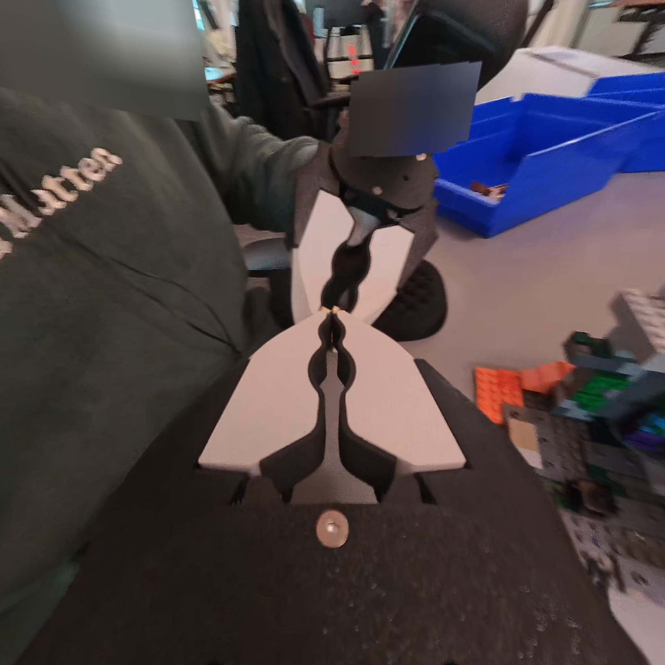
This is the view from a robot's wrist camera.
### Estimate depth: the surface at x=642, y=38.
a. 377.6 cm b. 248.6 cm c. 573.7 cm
b. 248.6 cm

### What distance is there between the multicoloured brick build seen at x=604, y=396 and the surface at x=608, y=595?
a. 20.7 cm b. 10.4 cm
b. 10.4 cm

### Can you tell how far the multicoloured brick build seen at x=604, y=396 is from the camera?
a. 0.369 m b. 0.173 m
b. 0.173 m

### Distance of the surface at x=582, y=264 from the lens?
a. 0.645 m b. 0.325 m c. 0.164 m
b. 0.325 m

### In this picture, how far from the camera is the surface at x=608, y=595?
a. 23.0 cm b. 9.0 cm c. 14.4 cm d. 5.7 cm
c. 14.4 cm

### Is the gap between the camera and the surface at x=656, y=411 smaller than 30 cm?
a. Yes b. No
a. Yes

